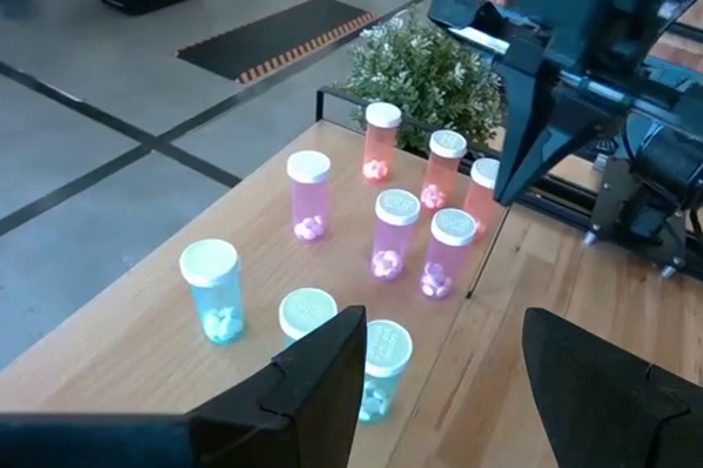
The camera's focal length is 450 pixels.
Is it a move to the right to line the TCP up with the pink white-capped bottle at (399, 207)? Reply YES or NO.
NO
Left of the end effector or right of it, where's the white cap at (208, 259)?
left
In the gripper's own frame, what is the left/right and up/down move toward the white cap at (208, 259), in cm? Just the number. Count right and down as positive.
(-11.2, 2.4)
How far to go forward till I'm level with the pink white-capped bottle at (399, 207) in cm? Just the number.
16.9
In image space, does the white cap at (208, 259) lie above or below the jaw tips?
above
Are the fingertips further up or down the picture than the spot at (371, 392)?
up
